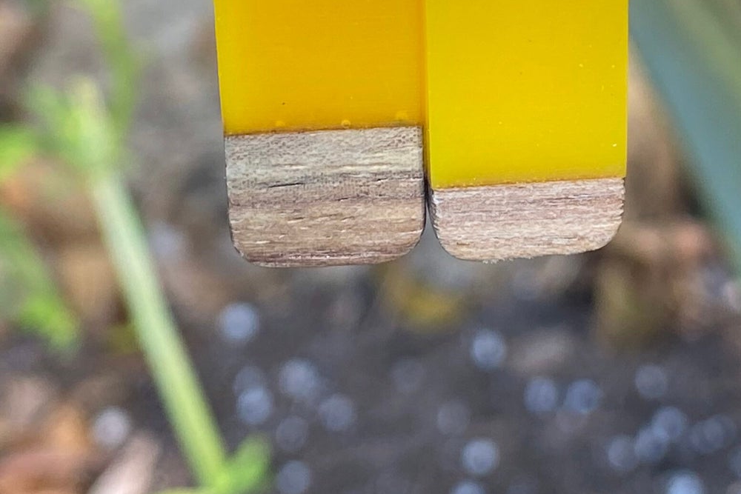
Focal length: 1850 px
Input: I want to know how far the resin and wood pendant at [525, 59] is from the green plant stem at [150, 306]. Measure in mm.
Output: 142
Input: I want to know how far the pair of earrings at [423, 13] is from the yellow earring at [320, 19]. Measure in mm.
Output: 6
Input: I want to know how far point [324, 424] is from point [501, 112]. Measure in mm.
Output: 165
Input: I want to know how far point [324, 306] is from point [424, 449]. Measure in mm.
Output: 40
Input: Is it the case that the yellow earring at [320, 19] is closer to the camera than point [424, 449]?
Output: Yep.
